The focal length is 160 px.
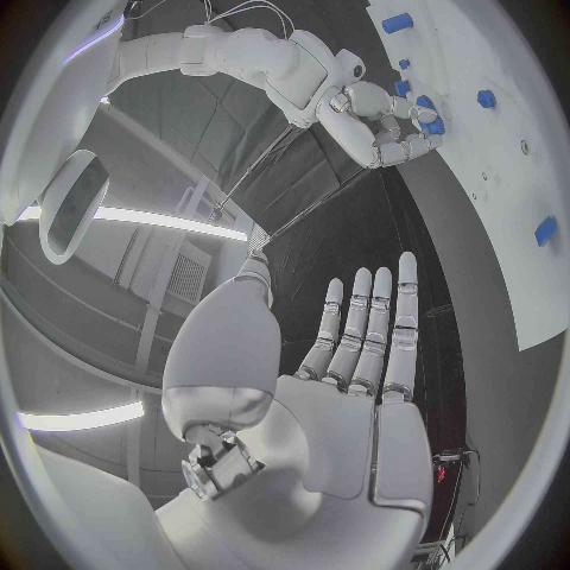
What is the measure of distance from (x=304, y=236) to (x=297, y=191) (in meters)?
0.339

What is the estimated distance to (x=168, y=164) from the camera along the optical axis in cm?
182.5

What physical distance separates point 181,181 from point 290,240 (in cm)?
214.5

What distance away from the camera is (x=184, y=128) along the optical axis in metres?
0.776

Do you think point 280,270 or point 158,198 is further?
point 158,198

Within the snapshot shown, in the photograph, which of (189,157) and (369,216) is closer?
(369,216)

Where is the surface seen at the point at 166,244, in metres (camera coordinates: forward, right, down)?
(1.827, -1.658, -0.435)

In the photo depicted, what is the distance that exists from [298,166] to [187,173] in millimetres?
2114

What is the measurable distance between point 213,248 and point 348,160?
213.4 centimetres

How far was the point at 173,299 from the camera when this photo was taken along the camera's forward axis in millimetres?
1851

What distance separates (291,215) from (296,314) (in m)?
0.760

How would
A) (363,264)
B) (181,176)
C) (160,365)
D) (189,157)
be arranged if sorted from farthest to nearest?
1. (181,176)
2. (160,365)
3. (189,157)
4. (363,264)

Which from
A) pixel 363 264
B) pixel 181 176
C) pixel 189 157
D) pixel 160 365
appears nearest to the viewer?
pixel 363 264

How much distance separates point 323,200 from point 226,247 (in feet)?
6.065

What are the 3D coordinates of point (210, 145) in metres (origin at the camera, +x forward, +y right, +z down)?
(0.900, -0.538, -0.775)

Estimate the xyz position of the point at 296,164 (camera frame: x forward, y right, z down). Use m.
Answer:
(1.058, 0.062, -0.698)

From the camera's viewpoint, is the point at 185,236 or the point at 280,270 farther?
the point at 185,236

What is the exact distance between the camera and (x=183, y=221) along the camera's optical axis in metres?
1.401

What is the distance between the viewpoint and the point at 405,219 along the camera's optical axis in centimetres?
63.6

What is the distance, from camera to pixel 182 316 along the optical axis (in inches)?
75.31

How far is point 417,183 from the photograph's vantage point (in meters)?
0.348

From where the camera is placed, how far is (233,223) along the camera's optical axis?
8.194 feet

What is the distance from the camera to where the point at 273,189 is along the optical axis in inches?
48.75
